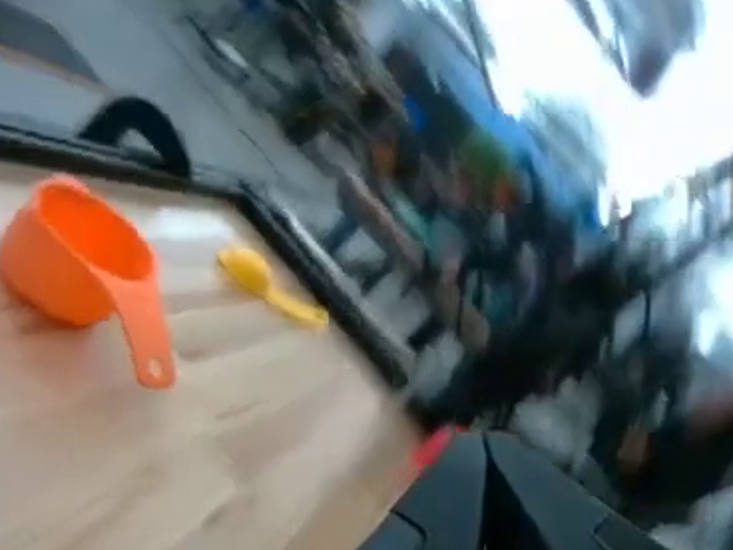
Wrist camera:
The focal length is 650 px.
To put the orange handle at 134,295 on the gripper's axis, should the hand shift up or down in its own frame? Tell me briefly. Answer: It's down.
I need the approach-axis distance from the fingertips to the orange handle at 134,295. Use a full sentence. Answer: The fingertips would draw even with the orange handle at 134,295 after a forward move of 251 mm.
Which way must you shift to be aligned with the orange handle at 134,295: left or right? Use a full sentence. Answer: Relative to my fingers, the orange handle at 134,295 is on my left.
